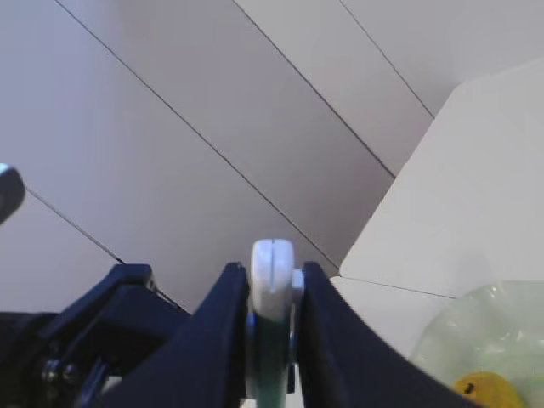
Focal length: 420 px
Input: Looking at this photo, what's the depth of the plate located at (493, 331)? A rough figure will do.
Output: approx. 51 centimetres
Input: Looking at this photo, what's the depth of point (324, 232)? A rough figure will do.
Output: approx. 140 centimetres
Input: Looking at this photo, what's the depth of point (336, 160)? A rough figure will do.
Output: approx. 140 centimetres
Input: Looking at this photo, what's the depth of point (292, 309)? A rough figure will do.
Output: approx. 11 centimetres
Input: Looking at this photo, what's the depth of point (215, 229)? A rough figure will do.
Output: approx. 122 centimetres
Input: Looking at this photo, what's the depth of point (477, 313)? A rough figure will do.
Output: approx. 51 centimetres
